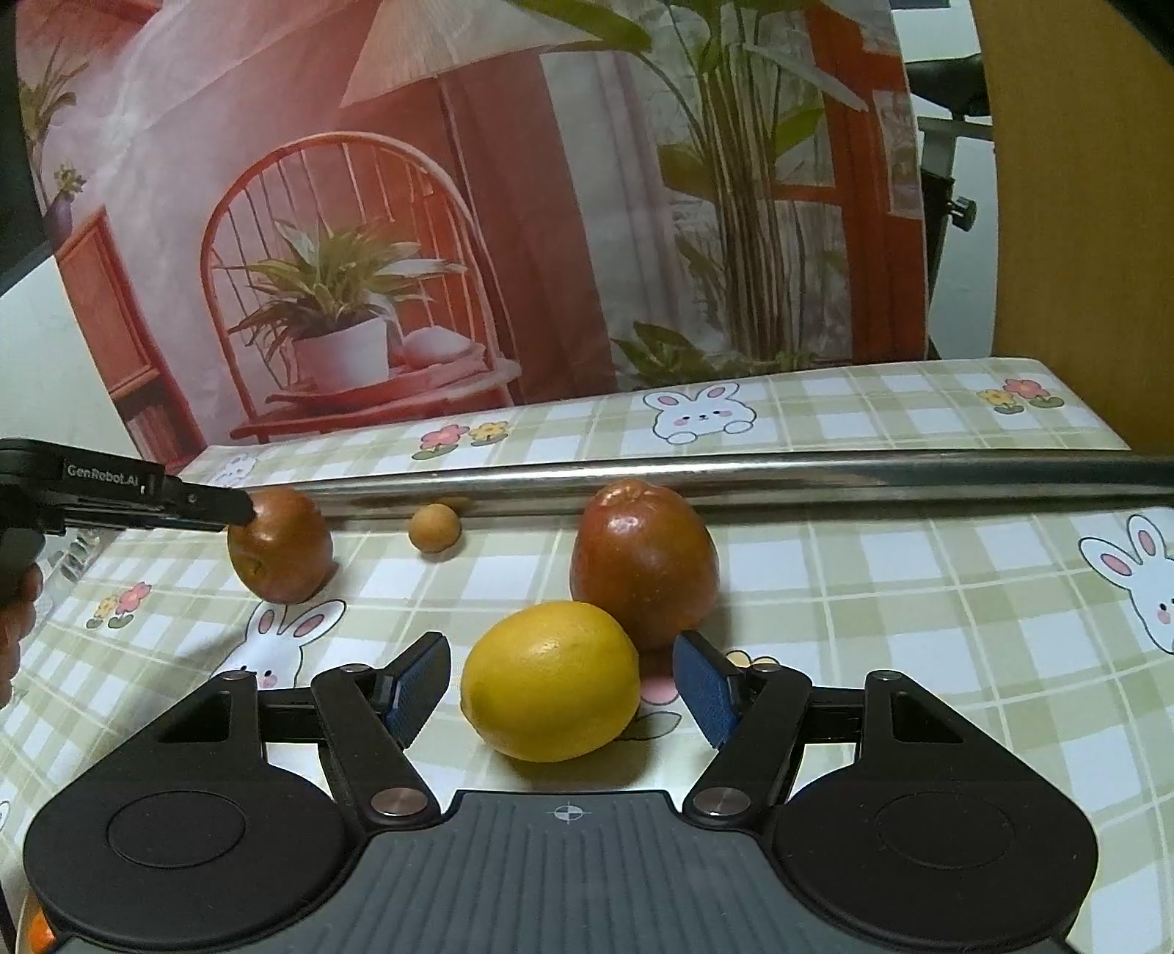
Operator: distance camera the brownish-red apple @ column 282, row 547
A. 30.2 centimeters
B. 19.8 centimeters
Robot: A. 30.2 centimeters
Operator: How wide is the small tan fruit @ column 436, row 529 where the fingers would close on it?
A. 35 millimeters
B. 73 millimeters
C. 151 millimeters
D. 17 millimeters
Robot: A. 35 millimeters
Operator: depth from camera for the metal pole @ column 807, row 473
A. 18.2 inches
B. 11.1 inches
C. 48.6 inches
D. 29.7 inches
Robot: B. 11.1 inches
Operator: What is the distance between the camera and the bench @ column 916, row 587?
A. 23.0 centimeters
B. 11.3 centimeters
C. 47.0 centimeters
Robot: A. 23.0 centimeters
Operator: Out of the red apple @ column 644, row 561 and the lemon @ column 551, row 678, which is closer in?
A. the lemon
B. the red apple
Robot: A. the lemon
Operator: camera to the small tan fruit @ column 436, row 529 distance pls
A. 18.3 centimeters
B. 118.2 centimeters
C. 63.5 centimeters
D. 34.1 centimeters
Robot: D. 34.1 centimeters
